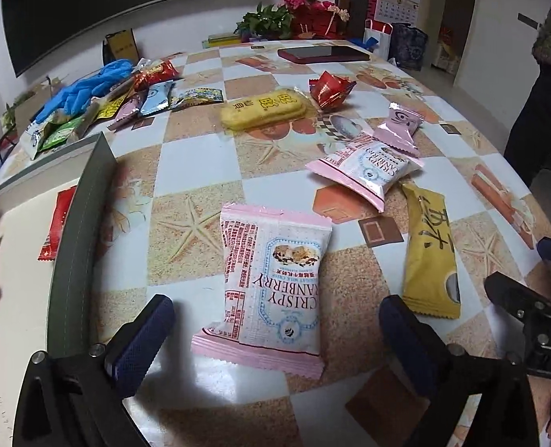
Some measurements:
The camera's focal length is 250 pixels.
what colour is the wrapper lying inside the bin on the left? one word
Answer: red
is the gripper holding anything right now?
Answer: no, nothing yet
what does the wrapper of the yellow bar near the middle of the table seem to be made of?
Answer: shiny plastic
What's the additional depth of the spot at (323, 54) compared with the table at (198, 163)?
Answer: 155 mm.
